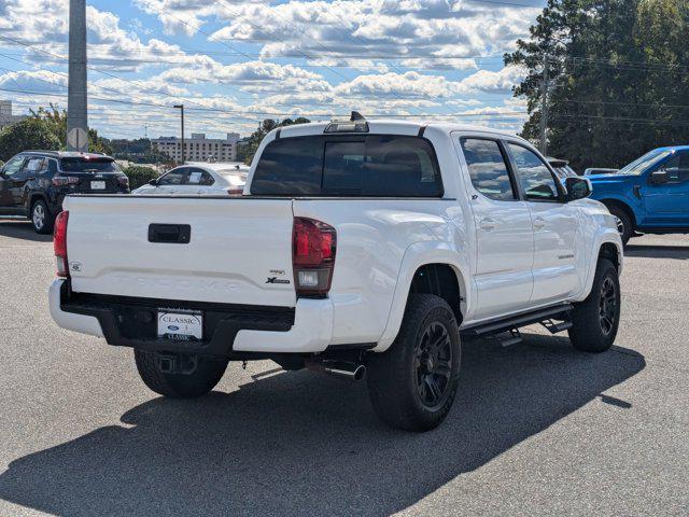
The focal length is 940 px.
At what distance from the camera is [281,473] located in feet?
16.3

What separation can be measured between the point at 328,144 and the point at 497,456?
8.81 feet

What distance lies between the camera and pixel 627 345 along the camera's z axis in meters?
8.86

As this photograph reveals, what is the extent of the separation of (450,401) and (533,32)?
232ft

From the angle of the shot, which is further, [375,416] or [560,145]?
[560,145]

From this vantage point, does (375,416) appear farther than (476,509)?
Yes

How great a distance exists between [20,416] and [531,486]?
3.29 meters

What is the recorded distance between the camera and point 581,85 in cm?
6769

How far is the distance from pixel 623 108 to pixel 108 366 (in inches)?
2455

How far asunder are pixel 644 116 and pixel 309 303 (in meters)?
63.4

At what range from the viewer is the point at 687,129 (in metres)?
62.2

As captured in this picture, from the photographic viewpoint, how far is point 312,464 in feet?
16.9

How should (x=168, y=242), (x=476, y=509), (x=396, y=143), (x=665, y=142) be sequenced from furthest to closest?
(x=665, y=142), (x=396, y=143), (x=168, y=242), (x=476, y=509)

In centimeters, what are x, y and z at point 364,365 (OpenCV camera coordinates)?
(12, 63, 553)

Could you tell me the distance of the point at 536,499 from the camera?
462 centimetres

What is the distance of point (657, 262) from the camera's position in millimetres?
16609

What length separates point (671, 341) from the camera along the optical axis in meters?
8.91

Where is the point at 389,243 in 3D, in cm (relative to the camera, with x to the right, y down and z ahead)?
(26, -8, 541)

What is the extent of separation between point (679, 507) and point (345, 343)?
1896 millimetres

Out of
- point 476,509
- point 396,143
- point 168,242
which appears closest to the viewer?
point 476,509

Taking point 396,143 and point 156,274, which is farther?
point 396,143

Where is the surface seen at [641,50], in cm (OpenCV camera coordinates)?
(2019, -1418, 6394)

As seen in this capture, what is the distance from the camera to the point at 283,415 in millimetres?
6199
